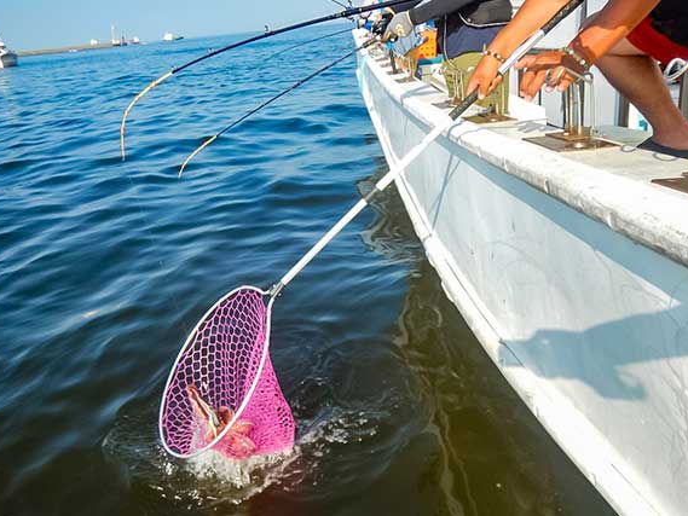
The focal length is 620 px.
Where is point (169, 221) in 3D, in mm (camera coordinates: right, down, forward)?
(-1917, -399, 6795)

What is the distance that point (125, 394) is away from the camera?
3712 mm

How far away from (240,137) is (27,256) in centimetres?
599

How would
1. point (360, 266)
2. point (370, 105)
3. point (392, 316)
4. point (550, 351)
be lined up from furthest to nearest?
point (370, 105) > point (360, 266) > point (392, 316) > point (550, 351)

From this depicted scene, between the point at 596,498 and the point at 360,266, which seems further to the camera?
the point at 360,266

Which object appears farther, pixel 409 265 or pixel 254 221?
pixel 254 221

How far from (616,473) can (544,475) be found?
25.5 inches

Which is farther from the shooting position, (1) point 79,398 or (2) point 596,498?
(1) point 79,398

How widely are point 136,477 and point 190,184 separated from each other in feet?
18.9

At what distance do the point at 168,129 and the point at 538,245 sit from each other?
38.2ft

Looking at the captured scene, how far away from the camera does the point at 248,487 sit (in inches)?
115

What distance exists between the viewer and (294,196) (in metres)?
7.27

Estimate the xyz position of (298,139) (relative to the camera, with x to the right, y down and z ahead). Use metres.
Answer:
(-0.79, -2.04, 10.62)

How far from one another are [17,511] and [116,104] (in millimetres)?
17199

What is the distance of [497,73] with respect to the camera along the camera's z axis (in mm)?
2200

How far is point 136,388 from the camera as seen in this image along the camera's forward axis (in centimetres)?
376

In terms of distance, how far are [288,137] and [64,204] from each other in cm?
431

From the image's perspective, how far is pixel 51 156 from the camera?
1104cm

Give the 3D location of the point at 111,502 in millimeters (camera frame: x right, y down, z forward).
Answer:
(-1097, 1154, 2915)

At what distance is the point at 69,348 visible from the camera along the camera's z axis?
4264 millimetres

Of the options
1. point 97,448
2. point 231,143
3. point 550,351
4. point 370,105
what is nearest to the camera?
point 550,351

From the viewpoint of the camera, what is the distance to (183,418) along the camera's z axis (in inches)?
129

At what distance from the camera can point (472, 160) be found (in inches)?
114
